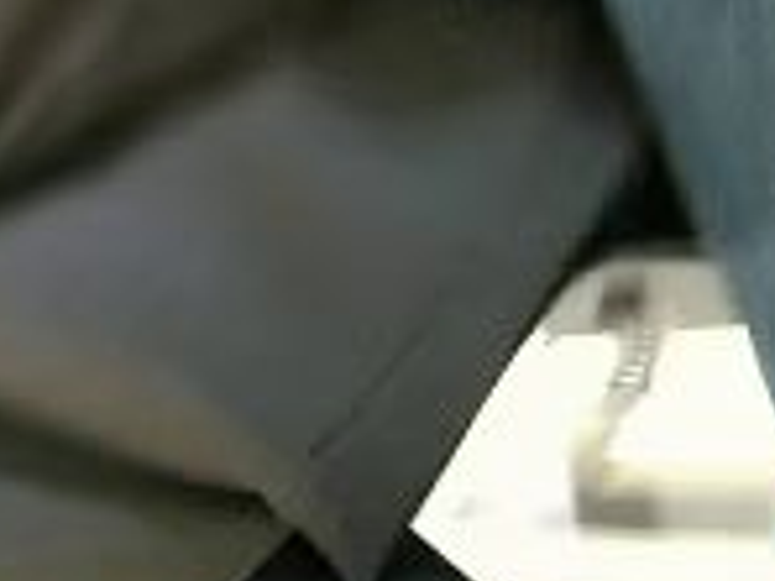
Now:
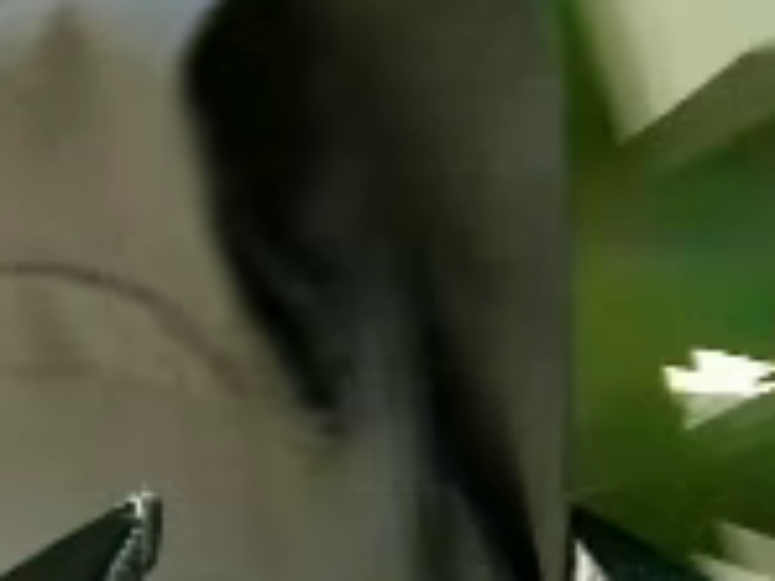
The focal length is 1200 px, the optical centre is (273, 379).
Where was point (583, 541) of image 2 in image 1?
on the gripper
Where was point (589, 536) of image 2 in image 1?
on the gripper
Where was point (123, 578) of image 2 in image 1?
on the gripper
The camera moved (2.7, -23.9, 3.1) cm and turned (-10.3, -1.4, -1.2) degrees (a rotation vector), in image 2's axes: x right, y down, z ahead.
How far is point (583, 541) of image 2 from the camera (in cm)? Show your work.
Match in image 1: it moves with the camera, so can't triangulate
Depth ≈ 16.2 cm
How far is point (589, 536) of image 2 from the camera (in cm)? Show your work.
Match in image 1: it moves with the camera, so can't triangulate
Depth ≈ 16.1 cm
